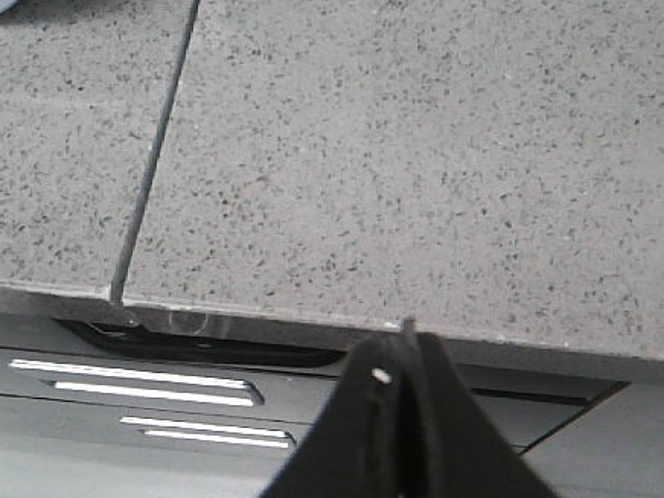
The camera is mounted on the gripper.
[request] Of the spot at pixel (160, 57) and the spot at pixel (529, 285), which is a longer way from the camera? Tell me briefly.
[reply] The spot at pixel (160, 57) lies farther out.
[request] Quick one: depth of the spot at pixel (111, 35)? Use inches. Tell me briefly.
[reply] Maybe 12.6 in.
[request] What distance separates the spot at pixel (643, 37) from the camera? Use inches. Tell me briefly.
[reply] Depth: 12.1 in.
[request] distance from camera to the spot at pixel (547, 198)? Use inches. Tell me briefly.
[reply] Maybe 11.1 in.
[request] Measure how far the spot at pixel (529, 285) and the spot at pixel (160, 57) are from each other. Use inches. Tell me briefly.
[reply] About 6.9 in apart.
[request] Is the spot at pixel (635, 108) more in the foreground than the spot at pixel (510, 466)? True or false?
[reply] False.
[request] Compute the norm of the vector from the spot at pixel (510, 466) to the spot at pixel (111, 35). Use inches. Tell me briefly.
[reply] 11.3 in or so.
